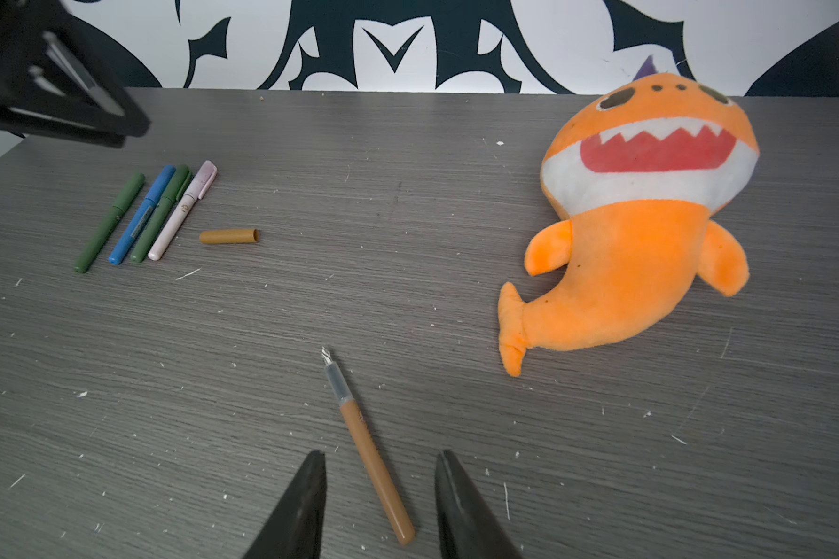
If the wrist turned the camera toward the orange plush shark, would it be turning left or right?
right
Is the orange plush shark lost if only the right half of the frame is kept?
no
